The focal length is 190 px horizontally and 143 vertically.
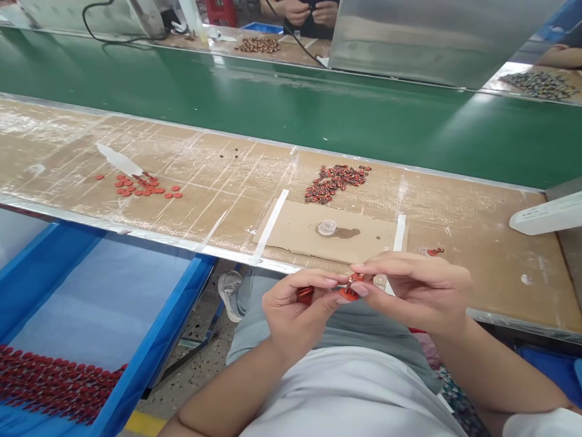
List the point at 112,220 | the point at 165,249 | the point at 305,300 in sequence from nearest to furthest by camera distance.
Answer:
the point at 305,300, the point at 112,220, the point at 165,249

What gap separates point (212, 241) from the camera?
390 mm

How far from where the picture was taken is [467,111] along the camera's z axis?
0.703 m

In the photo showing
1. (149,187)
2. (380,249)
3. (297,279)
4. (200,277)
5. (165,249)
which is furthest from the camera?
(165,249)

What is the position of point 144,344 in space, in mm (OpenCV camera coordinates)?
(-310, 353, 397)

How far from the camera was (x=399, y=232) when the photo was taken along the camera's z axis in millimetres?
397

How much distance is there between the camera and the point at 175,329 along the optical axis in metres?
0.495

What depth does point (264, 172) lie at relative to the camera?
483 millimetres

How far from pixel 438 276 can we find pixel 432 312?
39 mm

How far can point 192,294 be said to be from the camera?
53.2 cm

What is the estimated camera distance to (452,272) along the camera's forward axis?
0.148m

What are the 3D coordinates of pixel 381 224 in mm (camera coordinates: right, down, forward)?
(197, 17, 405)

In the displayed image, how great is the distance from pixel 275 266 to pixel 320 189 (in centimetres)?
25.1

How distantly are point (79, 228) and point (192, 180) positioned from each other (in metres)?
0.496

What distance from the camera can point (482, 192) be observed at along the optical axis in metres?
0.467

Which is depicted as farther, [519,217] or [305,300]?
[519,217]

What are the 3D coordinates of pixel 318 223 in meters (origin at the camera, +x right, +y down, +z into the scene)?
(0.059, 0.015, 0.397)

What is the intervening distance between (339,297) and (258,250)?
0.234 meters

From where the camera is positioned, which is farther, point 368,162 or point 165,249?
point 165,249

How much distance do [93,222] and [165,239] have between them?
177 mm

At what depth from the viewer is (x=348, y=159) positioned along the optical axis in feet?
1.681

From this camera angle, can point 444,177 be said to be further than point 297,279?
Yes

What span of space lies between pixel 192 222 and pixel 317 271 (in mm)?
329
